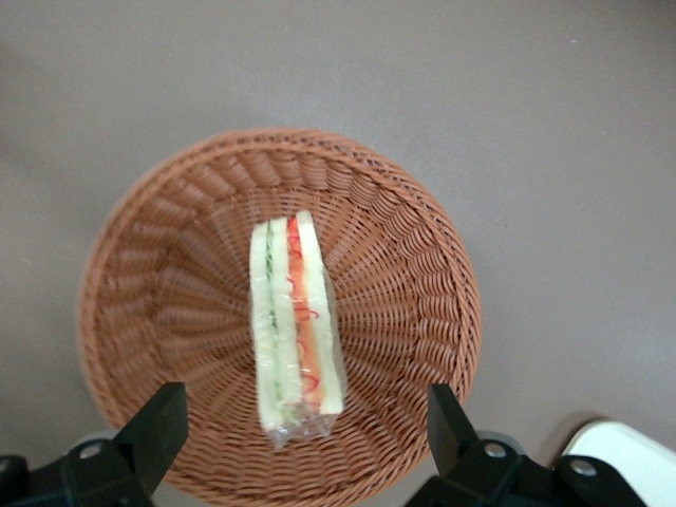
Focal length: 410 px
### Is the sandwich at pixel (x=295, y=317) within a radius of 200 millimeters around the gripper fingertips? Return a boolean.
True

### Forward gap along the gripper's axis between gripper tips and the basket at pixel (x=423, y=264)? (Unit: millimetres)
162 millimeters

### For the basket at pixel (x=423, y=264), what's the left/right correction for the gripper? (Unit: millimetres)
77 millimeters to the right

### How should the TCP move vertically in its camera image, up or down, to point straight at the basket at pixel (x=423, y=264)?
Up

